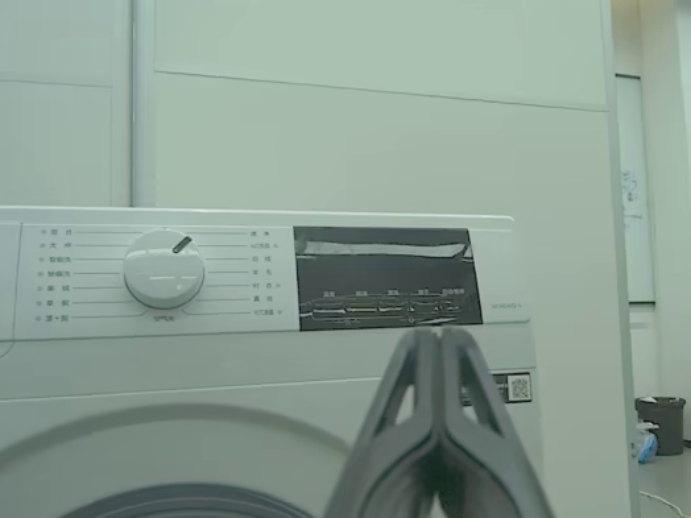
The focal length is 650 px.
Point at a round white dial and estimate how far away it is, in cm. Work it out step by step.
Location: (162, 257)
Endpoints: (135, 241), (191, 297)
Apparent size = √((191 − 135)² + (297 − 241)²) = 79 px
Physical size ≈ 5.3 cm
Distance = focal length × physical size / apparent size = 650 × 5.3 / 79 = 43.6 cm
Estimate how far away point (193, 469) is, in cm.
42.2
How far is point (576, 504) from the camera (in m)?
1.191
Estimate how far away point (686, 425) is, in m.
3.239
